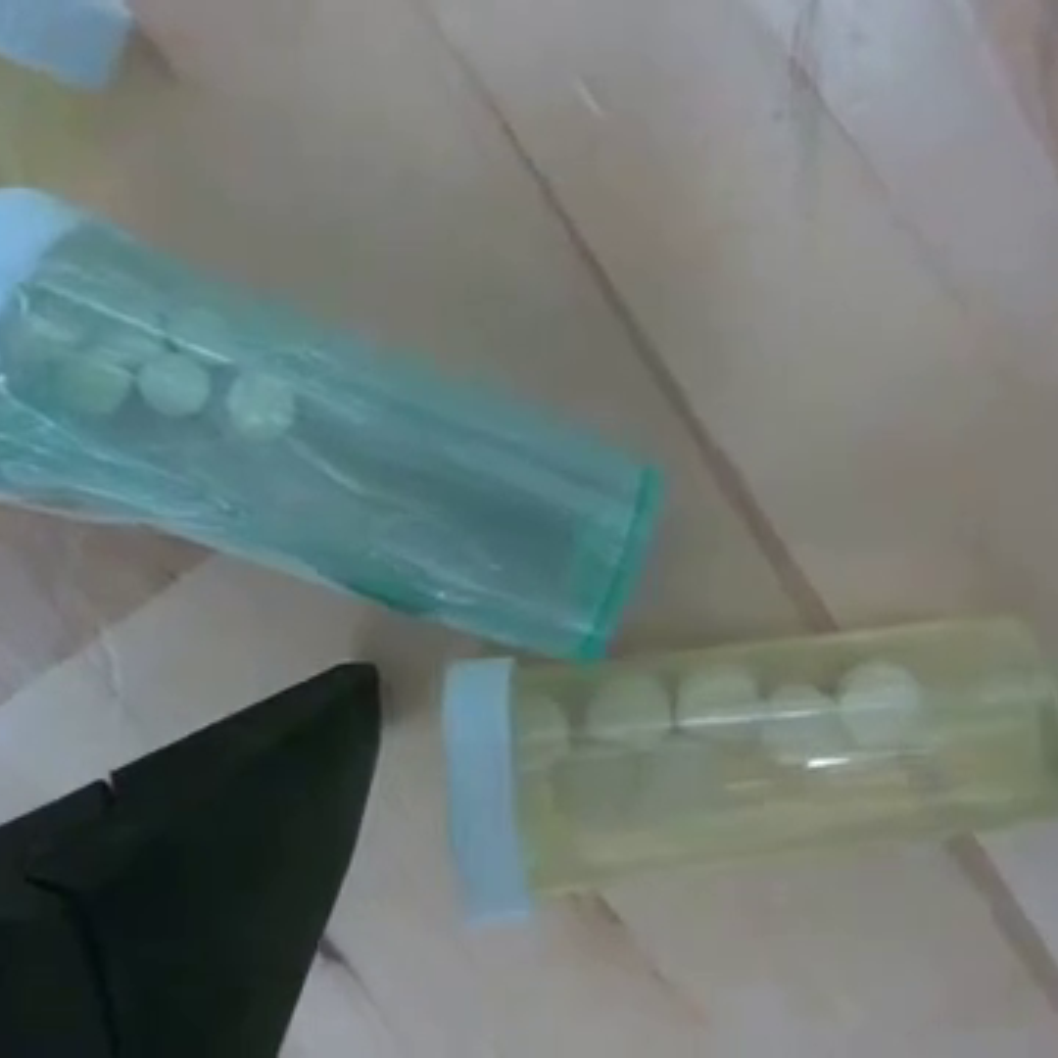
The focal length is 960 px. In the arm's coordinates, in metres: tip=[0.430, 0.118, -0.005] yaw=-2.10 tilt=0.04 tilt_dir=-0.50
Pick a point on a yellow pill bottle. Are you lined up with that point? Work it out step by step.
Yellow pill bottle: at (756, 747)
Going straight down, the gripper lands at: (717, 696)
Offset right in the picture ≈ 0.003 m
Offset up in the picture ≈ -0.003 m
Picture right, in the arm's axes = (cos(yaw), sin(yaw)) = (cos(-2.10), sin(-2.10)) = (-0.505, -0.863)
Picture up, in the arm's axes = (-sin(yaw), cos(yaw)) = (0.863, -0.505)
Move = offset right * picture right + offset up * picture up = 0.003 * (-0.505, -0.863) + (-0.003) * (0.863, -0.505) = (-0.004, -0.001) m
Goal = tip + move = (0.430, 0.118) + (-0.004, -0.001) = (0.426, 0.117) m
Distance to move = sqrt((-0.004)^2 + (-0.001)^2) = 0.004 m
Lined up (within 0.02 m)? 0.004 < 0.02, so yes
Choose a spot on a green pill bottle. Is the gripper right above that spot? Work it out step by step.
Green pill bottle: at (271, 427)
Going straight down, the gripper lands at: (717, 696)
Offset right in the picture ≈ -0.044 m
Offset up in the picture ≈ 0.033 m
Picture right, in the arm's axes = (cos(yaw), sin(yaw)) = (cos(-2.10), sin(-2.10)) = (-0.505, -0.863)
Picture up, in the arm's axes = (-sin(yaw), cos(yaw)) = (0.863, -0.505)
Move = offset right * picture right + offset up * picture up = -0.044 * (-0.505, -0.863) + 0.033 * (0.863, -0.505) = (0.051, 0.021) m
Goal = tip + move = (0.430, 0.118) + (0.051, 0.021) = (0.481, 0.139) m
Distance to move = sqrt(0.051^2 + 0.021^2) = 0.055 m
Lined up (within 0.02 m)? 0.055 >= 0.02, so no
